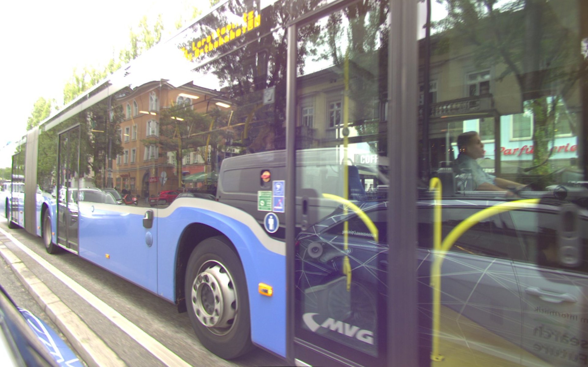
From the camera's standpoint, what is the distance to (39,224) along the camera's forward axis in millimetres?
6993

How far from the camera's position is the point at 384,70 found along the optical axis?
1499mm

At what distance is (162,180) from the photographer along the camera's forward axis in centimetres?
734

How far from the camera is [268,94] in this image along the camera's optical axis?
1.99 metres

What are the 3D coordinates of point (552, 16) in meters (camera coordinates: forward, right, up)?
(1.07, 0.92, 0.56)

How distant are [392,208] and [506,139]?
9.20ft

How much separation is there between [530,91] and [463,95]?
2230 millimetres

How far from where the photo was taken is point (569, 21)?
1.07 metres

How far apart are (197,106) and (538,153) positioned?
235 cm

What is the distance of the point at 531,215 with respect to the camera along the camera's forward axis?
186 cm

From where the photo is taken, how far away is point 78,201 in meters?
4.78

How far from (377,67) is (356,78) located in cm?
11

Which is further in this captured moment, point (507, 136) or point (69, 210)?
point (69, 210)

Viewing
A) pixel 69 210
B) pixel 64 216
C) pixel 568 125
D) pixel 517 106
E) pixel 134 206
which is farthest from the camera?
pixel 69 210

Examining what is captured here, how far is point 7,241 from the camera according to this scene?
791cm

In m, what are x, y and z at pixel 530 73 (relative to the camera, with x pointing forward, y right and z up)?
(1.10, 0.87, 0.38)

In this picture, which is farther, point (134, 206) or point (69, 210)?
point (69, 210)

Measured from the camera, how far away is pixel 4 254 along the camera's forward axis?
20.9 feet

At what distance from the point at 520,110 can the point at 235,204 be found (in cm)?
476

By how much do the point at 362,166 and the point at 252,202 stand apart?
14.1 feet

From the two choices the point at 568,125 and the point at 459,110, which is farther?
the point at 459,110

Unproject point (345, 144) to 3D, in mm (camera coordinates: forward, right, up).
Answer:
(1504, 278, 183)

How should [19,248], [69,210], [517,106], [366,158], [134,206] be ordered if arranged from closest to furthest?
[517,106]
[366,158]
[134,206]
[69,210]
[19,248]
